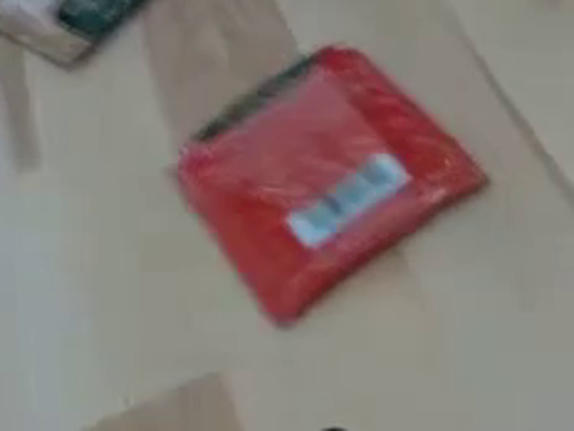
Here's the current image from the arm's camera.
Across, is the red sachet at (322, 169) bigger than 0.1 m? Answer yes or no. No.
